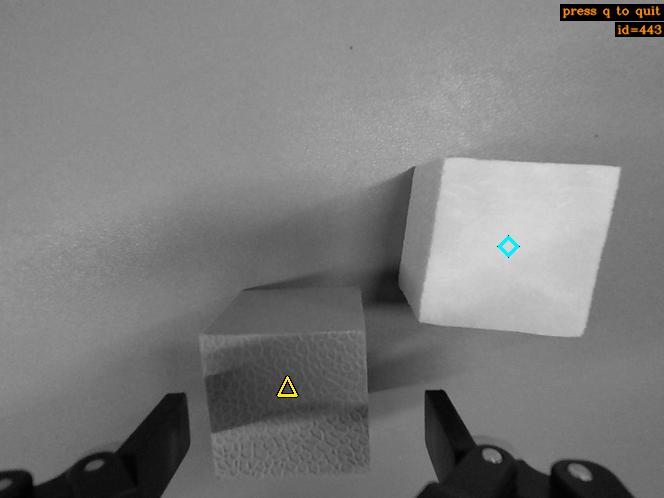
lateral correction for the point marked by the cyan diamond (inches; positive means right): +3
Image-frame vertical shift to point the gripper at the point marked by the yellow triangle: up
